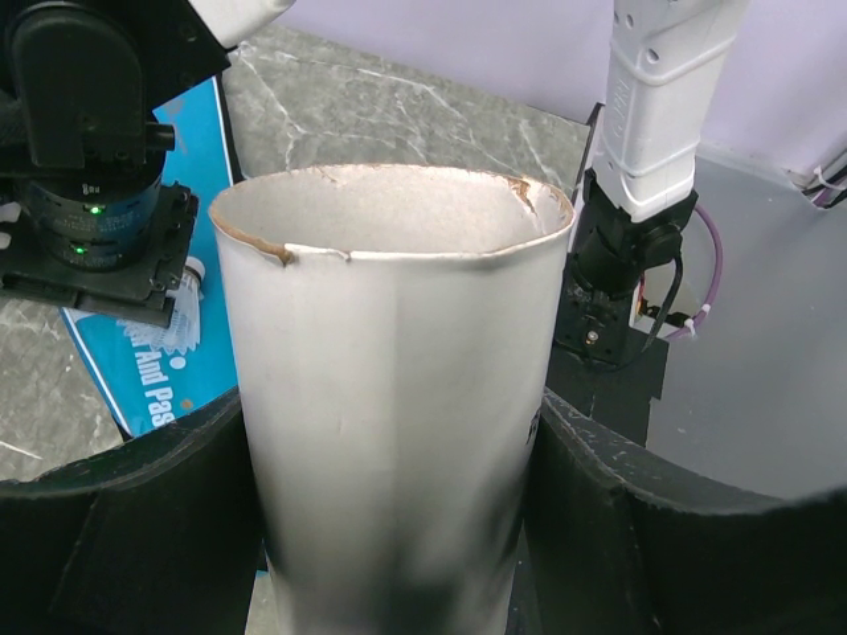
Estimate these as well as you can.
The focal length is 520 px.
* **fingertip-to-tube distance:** 6.7 cm
